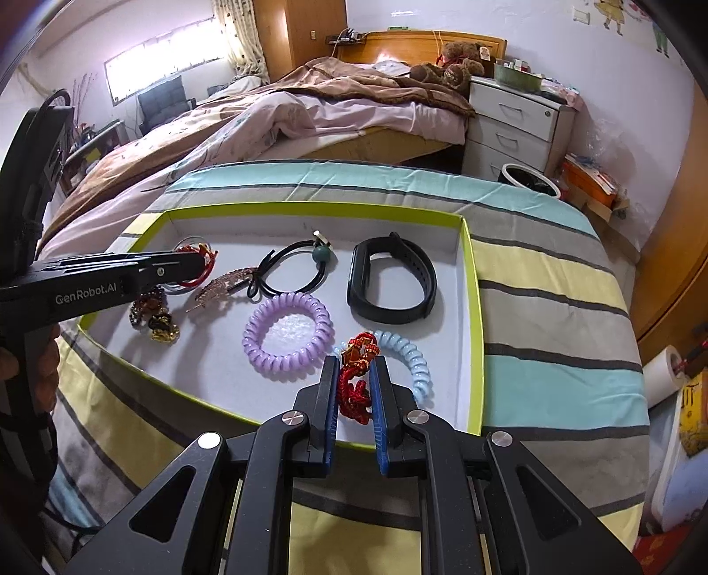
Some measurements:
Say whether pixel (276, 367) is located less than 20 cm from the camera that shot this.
yep
